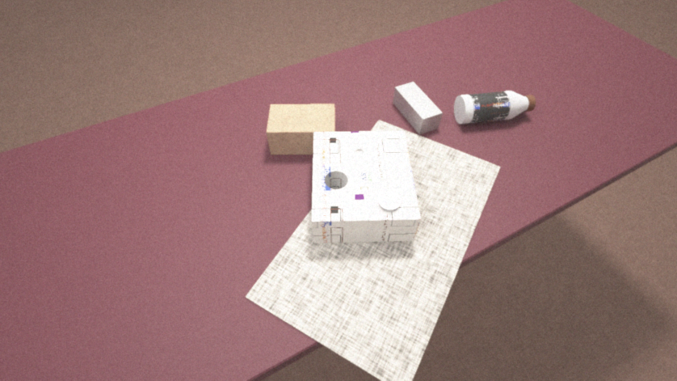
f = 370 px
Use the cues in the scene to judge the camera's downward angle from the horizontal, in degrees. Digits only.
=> 53
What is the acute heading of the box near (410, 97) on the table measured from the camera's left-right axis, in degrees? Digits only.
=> 65
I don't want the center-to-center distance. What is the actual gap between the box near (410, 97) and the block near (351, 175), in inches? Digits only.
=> 2.7
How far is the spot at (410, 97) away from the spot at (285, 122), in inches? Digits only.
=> 9.5
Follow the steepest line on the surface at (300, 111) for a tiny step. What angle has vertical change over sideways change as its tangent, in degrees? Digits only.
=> 0
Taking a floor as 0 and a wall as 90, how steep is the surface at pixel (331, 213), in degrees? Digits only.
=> 0
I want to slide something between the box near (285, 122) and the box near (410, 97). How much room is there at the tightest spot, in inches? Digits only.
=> 5.3
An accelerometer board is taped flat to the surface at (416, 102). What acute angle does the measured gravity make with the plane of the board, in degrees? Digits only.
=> 90
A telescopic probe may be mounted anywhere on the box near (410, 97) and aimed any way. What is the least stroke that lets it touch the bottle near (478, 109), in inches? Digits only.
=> 1.6
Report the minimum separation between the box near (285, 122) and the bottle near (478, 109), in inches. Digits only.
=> 9.2
